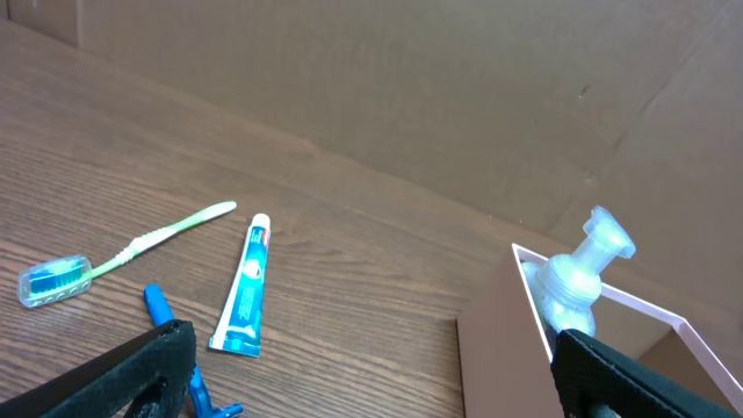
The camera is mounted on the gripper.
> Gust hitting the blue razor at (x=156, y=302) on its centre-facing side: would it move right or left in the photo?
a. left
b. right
a. left
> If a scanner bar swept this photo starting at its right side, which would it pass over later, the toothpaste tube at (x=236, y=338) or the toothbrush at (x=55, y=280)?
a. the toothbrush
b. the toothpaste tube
a. the toothbrush
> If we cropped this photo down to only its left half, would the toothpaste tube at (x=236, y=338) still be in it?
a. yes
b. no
a. yes
